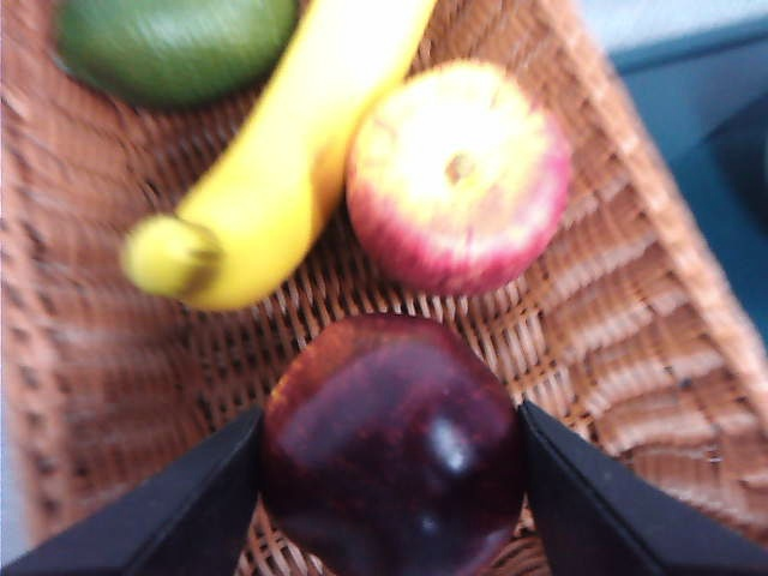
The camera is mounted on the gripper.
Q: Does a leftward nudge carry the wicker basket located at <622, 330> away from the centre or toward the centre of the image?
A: toward the centre
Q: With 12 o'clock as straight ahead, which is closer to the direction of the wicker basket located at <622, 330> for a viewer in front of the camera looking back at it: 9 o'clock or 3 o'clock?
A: 9 o'clock
